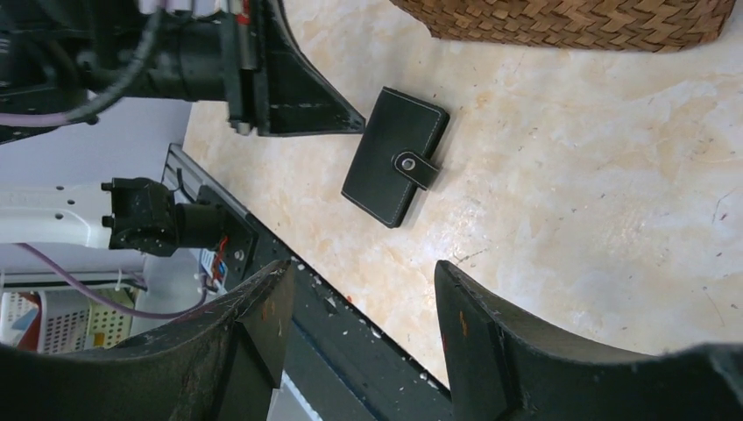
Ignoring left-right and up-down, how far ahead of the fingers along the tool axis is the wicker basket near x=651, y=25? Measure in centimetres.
10.7 cm
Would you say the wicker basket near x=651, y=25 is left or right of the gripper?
right
